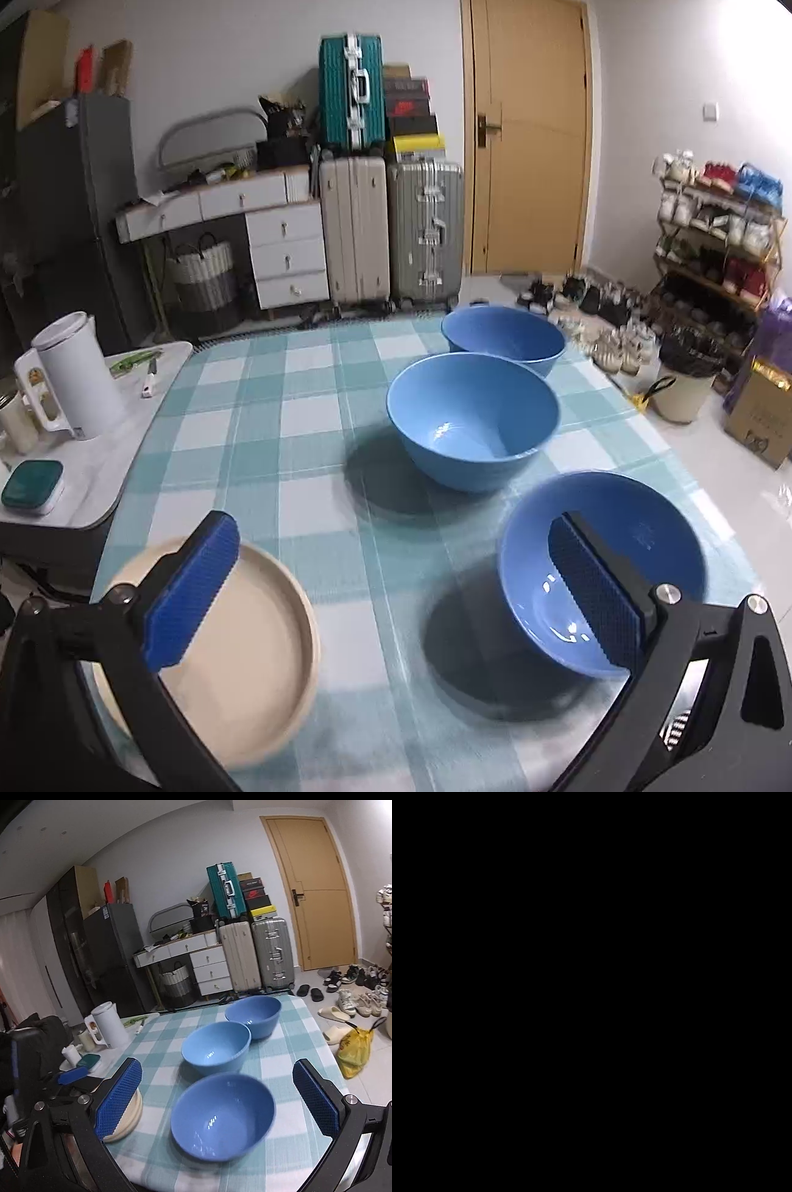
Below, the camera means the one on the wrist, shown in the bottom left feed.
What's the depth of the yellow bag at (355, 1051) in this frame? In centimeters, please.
59.6

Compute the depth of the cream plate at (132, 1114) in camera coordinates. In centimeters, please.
34.0

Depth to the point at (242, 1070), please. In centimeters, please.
40.7

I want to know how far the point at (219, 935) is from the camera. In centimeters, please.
167.1

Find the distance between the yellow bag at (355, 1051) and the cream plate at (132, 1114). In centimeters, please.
92.3

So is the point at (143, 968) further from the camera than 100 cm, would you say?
yes

